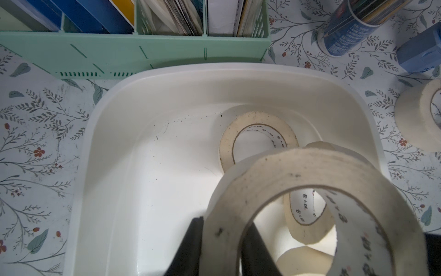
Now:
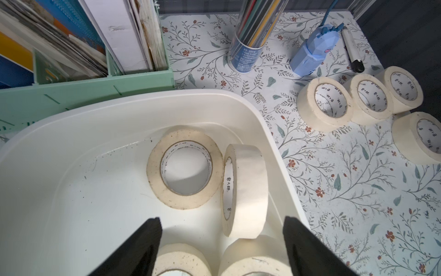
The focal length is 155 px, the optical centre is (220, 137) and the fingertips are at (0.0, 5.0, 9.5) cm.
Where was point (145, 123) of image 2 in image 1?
[223, 95]
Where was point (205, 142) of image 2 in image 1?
[283, 131]
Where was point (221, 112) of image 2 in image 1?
[312, 101]
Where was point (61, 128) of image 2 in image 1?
[152, 85]
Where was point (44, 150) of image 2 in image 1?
[134, 104]
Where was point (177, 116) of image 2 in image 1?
[258, 95]
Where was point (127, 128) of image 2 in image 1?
[205, 98]
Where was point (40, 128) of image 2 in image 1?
[137, 81]
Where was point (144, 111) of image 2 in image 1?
[230, 83]
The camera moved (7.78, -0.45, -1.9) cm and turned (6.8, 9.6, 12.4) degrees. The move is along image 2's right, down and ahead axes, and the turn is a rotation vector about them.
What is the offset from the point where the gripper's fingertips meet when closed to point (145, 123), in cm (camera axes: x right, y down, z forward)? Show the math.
Match in image 1: (223, 95)
Lens distortion: small
Without the rotation = (223, 95) rotated by (-6.8, -9.6, -12.4) degrees = (190, 117)
Parallax in x = 190 − 145 = 45 px
Pixels from centre = 190 − 220 = -30 px
Depth = (focal length × move right − pixels from centre × move ahead) ÷ parallax = (155 × 7.78 − (-30) × (-1.9)) ÷ 45 = (1205.9 − 57) ÷ 45 = 1148.9 ÷ 45 = 25.5 cm
Right of the camera = (x − centre x) × depth ÷ focal length = (145 − 220) × 25.5 ÷ 155 = -12.3 cm
Down from the camera = (y − centre y) × depth ÷ focal length = (123 − 137) × 25.5 ÷ 155 = -2.3 cm
From the fingertips = (right, down, depth) − fingertips = (-12.3, -2.3, 25.5) − (0.0, 5.0, 9.5) = (-12.3, -7.3, 16.0) cm
Is that point where the fingertips would close? no
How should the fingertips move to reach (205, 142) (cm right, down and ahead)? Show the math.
Match in image 1: (283, 131)
Lens distortion: small
Without the rotation = (283, 131) rotated by (-6.8, -9.6, -12.4) degrees = (254, 139)
Parallax in x = 254 − 205 = 49 px
Pixels from centre = 254 − 220 = 34 px
Depth = (focal length × move right − pixels from centre × move ahead) ÷ parallax = (155 × 7.78 − 34 × (-1.9)) ÷ 49 = (1205.9 − (-64.6)) ÷ 49 = 1270.5 ÷ 49 = 25.9 cm
Right of the camera ≈ -2.4 cm
Down from the camera ≈ 0.7 cm
From the fingertips = (right, down, depth) − fingertips = (-2.4, 0.7, 25.9) − (0.0, 5.0, 9.5) = (-2.4, -4.3, 16.4) cm
Is that point where the fingertips would close? no
